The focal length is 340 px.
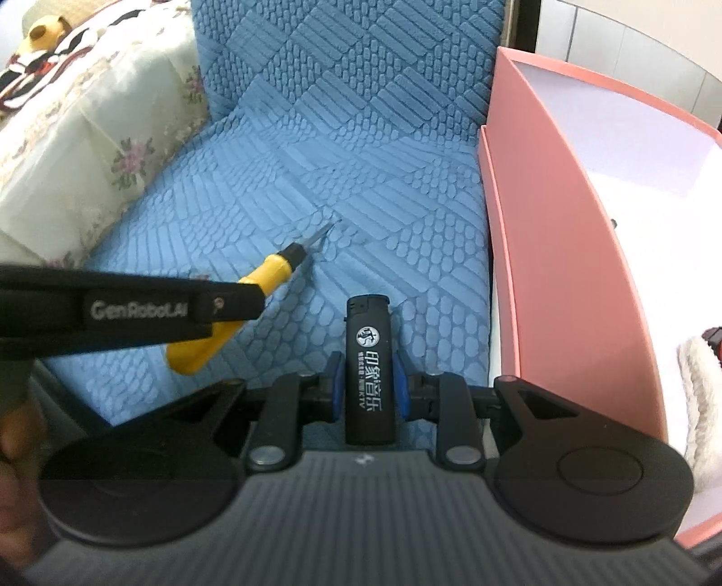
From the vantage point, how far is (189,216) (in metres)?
0.272

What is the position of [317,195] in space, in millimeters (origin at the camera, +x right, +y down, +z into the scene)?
(-43, -77, 281)

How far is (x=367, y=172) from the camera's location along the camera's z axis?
11.70 inches

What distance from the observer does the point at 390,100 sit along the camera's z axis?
0.318 metres

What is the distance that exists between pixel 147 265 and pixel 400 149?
266 millimetres

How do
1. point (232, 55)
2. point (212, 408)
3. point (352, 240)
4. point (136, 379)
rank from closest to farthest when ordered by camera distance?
point (212, 408)
point (136, 379)
point (352, 240)
point (232, 55)

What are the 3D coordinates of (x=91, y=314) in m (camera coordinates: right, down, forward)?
(-0.083, 0.010, 0.073)

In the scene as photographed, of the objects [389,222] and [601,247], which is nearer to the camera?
[601,247]

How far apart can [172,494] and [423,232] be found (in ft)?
0.752

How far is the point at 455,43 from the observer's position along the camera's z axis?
0.247m

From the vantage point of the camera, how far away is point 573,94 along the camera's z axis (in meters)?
0.216

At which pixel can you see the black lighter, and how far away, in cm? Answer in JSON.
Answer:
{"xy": [369, 360], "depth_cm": 13.2}

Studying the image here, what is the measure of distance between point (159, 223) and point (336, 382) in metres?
0.268

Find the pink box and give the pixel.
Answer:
[563, 270]

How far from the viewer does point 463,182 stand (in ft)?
0.919

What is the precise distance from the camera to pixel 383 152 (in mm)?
315

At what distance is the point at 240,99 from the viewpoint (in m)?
0.351

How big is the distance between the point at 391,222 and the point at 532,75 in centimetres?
18.5

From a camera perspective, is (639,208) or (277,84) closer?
(639,208)
